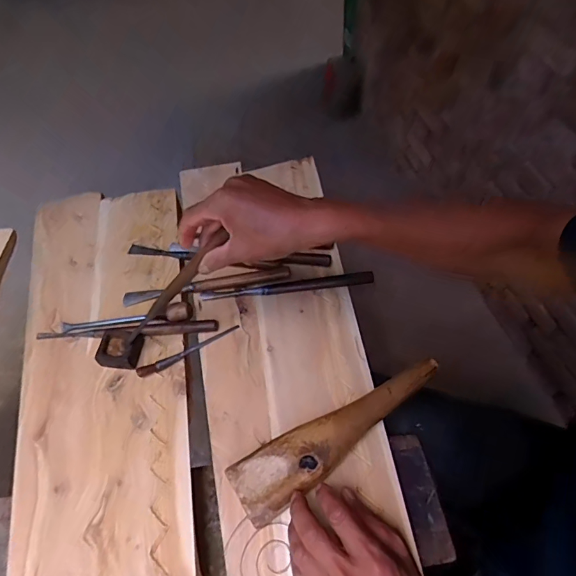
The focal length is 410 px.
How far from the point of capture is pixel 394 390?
47.9 cm

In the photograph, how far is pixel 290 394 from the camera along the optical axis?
1.712ft

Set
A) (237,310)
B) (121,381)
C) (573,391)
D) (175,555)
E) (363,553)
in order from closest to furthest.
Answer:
(363,553), (175,555), (121,381), (237,310), (573,391)

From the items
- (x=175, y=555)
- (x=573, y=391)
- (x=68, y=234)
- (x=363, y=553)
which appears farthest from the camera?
(x=573, y=391)

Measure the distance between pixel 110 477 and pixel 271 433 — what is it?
19.2 cm

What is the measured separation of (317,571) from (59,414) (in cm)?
36.6

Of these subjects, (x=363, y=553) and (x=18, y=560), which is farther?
(x=18, y=560)

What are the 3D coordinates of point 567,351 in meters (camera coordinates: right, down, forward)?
(0.723, 0.164, 1.050)

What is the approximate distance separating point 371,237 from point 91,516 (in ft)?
1.405

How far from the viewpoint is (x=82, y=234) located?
70.5 centimetres

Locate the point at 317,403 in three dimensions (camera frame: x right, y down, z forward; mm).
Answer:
(37, 145, 512)

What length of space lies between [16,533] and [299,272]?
46.8 cm

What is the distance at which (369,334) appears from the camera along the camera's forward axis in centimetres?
138.4

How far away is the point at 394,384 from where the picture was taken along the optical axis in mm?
482

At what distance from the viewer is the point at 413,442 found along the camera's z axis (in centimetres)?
55.1

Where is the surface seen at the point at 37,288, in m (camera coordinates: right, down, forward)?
(-0.394, 0.002, 0.639)

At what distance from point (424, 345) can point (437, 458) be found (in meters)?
0.811

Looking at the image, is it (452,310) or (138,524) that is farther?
(452,310)

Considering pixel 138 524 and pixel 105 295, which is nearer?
pixel 138 524

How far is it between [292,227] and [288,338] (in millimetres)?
221

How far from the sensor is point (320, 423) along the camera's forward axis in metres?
0.457

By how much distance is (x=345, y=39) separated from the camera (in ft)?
6.816

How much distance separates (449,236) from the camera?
0.404 m
